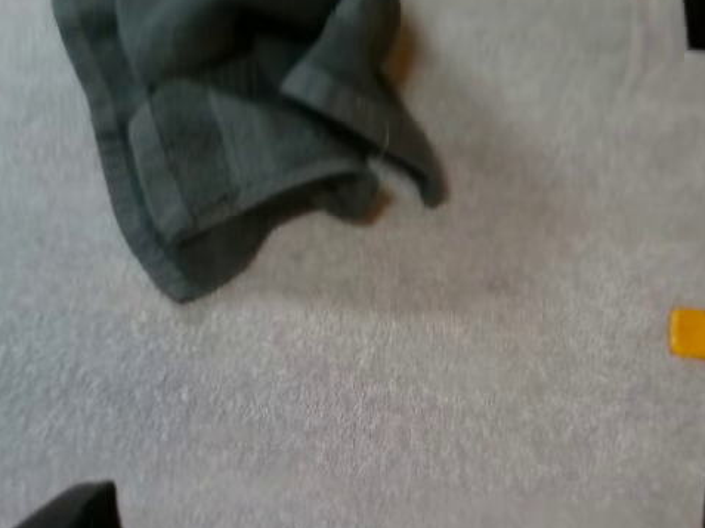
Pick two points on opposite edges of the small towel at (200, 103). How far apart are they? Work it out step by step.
Physical span ≈ 18.3 cm
Edge pixels: (96, 136), (390, 46)
Span in pixels = √((390 − 96)² + (136 − 46)²) = 307 px
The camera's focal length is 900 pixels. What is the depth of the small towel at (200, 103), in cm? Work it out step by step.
Distance from the camera = focal length × physical span / span in pixels = 900 × 18.3 / 307 = 53.6 cm
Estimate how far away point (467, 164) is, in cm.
52.7
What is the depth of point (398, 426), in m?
0.449
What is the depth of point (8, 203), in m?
0.519
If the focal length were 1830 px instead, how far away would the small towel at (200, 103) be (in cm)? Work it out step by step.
Distance from the camera = focal length × physical span / span in pixels = 1830 × 18.3 / 307 = 109.1 cm
